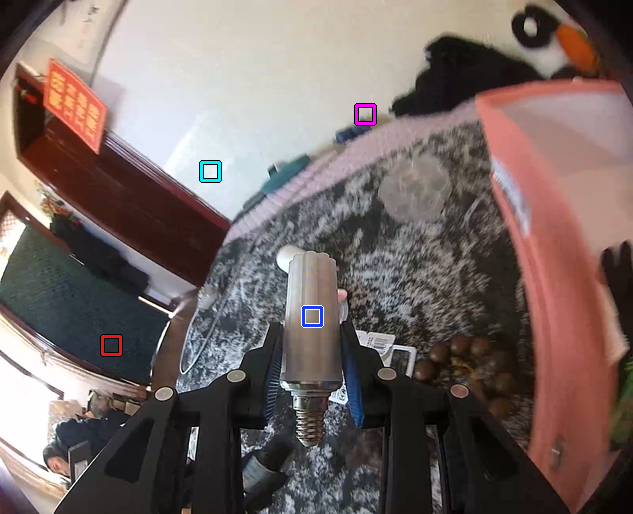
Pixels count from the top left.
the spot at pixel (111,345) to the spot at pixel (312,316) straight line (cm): 241.1
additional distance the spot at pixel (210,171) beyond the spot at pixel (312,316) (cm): 65.2
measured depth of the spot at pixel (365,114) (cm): 52.3
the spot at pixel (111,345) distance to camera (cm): 157.3
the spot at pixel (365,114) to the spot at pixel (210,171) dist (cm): 55.5
